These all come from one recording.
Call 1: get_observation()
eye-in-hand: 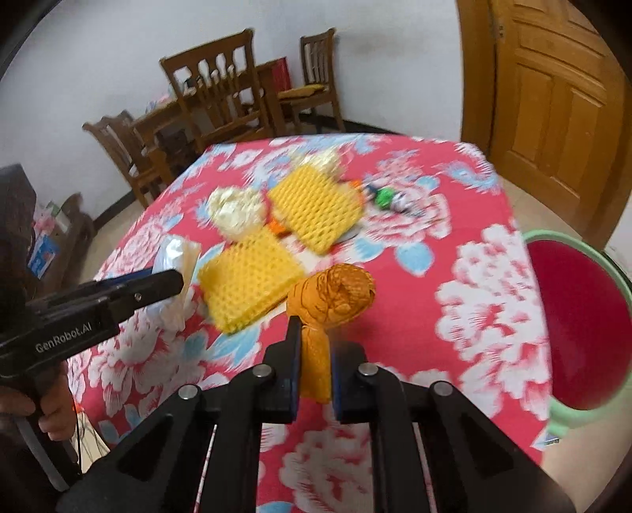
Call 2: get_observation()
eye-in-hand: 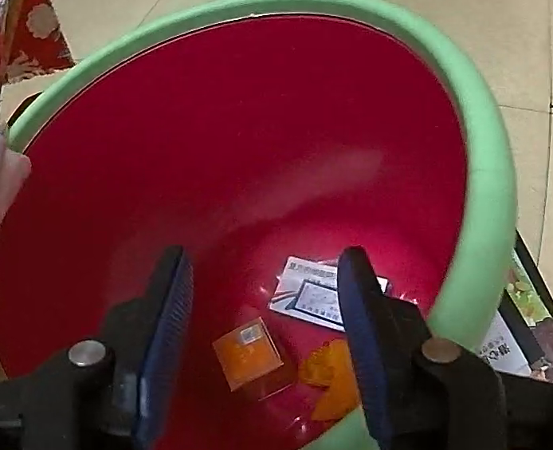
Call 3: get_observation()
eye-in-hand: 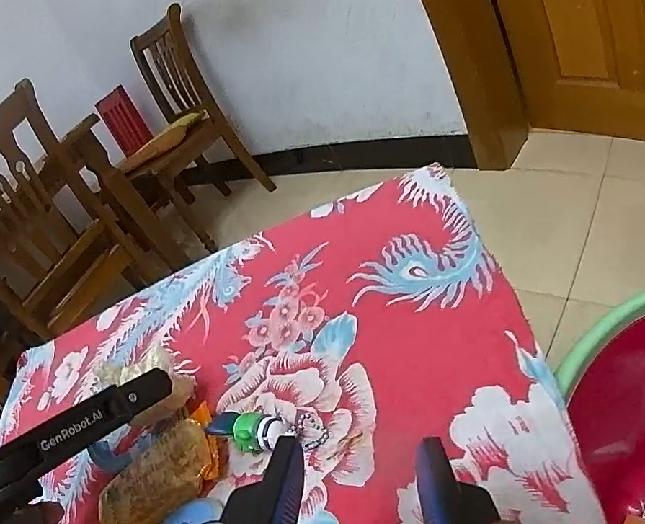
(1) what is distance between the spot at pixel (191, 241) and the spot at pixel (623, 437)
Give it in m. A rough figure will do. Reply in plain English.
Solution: Roughly 1.74 m.
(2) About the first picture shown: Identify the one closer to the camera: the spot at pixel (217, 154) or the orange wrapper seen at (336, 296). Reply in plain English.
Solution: Should be the orange wrapper seen at (336, 296).
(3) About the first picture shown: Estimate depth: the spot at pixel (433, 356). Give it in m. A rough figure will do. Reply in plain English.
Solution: About 0.14 m from the camera.
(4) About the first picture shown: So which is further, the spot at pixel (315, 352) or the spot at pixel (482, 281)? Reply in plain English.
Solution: I think the spot at pixel (482, 281).
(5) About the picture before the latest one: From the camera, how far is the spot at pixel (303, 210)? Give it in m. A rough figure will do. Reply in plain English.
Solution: Its depth is about 0.38 m.
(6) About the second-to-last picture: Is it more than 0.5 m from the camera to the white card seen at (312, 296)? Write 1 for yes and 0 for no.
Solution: 0
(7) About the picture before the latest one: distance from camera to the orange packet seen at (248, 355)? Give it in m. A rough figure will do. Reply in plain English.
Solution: About 0.36 m from the camera.
